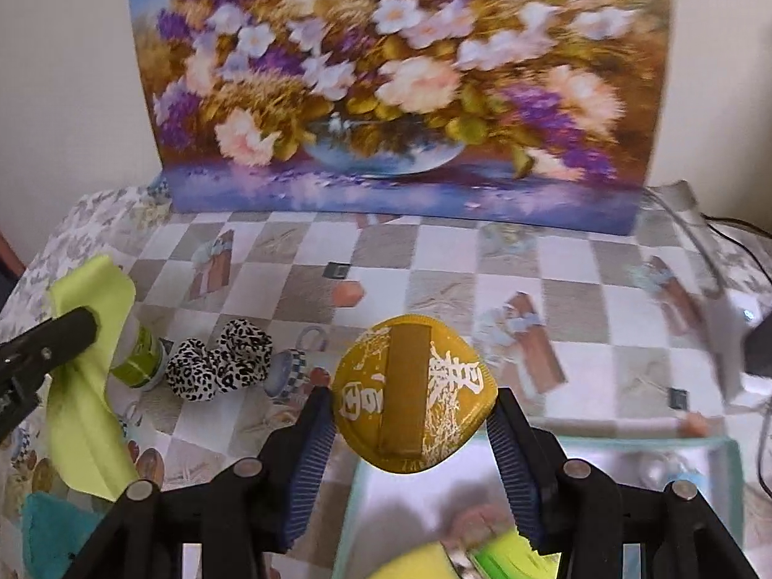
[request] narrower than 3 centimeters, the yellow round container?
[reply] No
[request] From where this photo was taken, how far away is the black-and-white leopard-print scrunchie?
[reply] I'd estimate 27 centimeters.
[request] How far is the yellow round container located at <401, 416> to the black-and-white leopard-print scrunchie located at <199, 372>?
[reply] Estimated: 23 centimeters.
